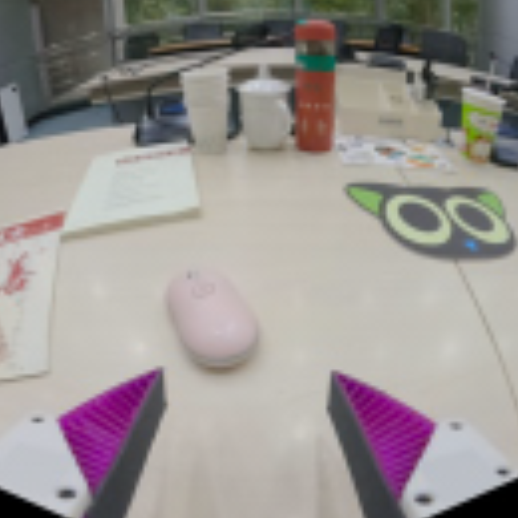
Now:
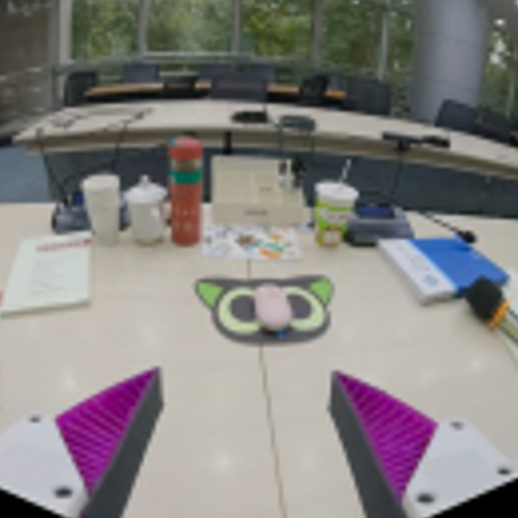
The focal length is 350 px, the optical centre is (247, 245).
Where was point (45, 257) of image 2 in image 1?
[128, 168]
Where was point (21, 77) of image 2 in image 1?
[76, 45]
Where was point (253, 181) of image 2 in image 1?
[380, 89]
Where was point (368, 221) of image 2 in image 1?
[504, 141]
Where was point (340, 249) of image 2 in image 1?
[487, 166]
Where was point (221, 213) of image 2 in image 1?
[350, 121]
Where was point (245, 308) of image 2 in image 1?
[420, 216]
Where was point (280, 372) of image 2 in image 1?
[489, 292]
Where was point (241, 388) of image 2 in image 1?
[451, 316]
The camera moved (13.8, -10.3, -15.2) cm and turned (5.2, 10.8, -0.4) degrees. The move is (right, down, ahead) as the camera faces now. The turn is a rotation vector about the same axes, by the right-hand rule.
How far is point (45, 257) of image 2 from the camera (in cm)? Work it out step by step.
Same point in image 1: (128, 168)
Lens distortion: too large to triangulate
Depth by eye: about 64.4 cm
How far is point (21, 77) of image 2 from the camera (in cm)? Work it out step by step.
Same point in image 1: (76, 45)
Lens distortion: too large to triangulate
Depth by eye: about 399.7 cm
